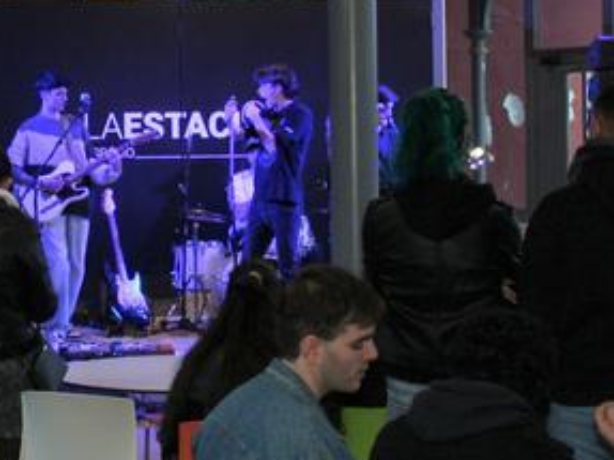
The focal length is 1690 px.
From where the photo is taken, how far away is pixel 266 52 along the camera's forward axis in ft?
48.6

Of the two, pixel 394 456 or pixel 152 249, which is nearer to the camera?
pixel 394 456

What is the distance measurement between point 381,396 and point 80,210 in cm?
706

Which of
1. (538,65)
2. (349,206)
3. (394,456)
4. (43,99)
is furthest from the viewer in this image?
(538,65)

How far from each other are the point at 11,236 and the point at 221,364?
129 cm

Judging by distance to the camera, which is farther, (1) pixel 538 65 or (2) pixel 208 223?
(1) pixel 538 65

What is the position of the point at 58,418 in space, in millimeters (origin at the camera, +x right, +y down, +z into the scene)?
(-760, 578, 5179)

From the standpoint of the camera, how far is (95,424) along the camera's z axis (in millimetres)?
5133

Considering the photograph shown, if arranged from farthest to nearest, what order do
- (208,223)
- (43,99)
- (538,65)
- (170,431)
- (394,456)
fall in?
(538,65) → (208,223) → (43,99) → (170,431) → (394,456)

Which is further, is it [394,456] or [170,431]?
[170,431]

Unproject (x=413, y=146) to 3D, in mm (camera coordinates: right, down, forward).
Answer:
(294, -232, 4730)

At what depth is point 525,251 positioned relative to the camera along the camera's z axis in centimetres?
441

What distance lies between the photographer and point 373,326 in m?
3.45

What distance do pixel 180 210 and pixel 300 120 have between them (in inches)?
117

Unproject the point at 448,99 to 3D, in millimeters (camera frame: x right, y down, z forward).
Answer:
(389, -363, 4749)

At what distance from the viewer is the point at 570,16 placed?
1691cm

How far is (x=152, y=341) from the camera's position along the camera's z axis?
11.7m

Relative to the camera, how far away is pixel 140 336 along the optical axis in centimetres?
1219

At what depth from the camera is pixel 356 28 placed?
768cm

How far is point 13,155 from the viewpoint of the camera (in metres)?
11.9

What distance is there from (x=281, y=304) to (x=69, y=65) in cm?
1125

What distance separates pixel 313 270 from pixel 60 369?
2570 millimetres

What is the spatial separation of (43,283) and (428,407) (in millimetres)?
2970
